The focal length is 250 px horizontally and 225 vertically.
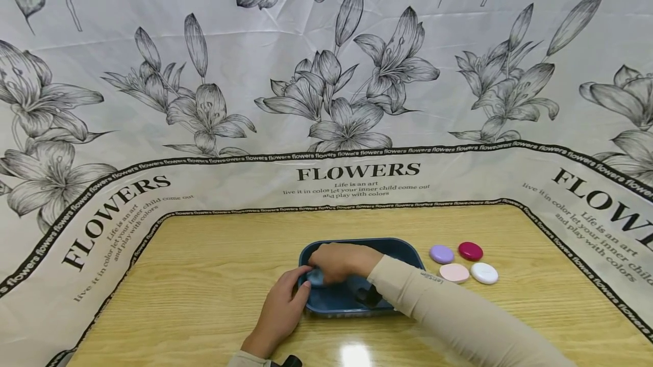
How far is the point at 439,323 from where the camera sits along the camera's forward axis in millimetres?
313

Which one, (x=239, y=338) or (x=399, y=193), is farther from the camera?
(x=399, y=193)

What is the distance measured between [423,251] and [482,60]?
445 mm

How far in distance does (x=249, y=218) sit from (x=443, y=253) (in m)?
0.502

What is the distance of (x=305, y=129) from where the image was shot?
0.518 meters

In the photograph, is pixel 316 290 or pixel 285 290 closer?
pixel 285 290

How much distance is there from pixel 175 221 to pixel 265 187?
0.298 m

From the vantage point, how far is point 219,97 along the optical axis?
18.45 inches

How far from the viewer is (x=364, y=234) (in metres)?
0.625

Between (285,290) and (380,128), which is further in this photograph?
(380,128)

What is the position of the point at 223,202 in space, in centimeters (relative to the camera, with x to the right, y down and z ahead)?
(-25.7, 5.8, 67.6)

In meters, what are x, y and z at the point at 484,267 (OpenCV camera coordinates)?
(0.355, 0.199, 0.521)

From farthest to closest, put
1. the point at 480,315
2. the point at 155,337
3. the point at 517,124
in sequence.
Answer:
the point at 517,124 → the point at 155,337 → the point at 480,315

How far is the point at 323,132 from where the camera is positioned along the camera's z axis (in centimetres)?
52.4

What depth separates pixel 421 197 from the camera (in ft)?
2.189

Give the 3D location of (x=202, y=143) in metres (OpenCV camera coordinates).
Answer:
(-0.250, -0.098, 0.540)

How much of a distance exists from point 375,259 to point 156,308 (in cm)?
45.8

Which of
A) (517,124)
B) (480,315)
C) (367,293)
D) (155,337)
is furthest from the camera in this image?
(517,124)

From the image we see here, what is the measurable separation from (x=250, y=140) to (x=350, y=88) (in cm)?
23.7

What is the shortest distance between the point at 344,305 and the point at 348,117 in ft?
1.324

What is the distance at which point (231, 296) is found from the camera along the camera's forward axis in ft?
1.696

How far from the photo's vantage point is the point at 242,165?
589 mm

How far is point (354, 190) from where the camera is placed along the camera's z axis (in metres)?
0.649
